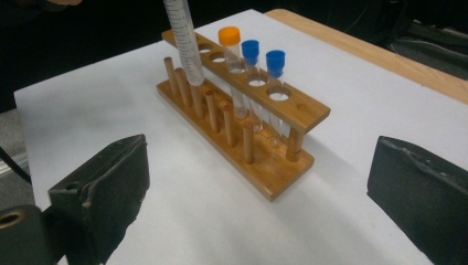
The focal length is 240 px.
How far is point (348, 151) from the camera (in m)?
0.28
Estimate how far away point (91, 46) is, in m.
0.95
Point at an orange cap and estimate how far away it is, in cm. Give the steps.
Position in the image: (227, 33)
Endpoints: (219, 36), (240, 36)
Size in pixels = 240 - 219 = 21 px
Real size: about 2.0 cm
Distance = focal length * real size / size in pixels = 240 * 2.0 / 21 = 22.9 cm
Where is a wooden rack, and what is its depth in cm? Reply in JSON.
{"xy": [270, 166], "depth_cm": 25.3}
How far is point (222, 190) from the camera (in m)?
0.25
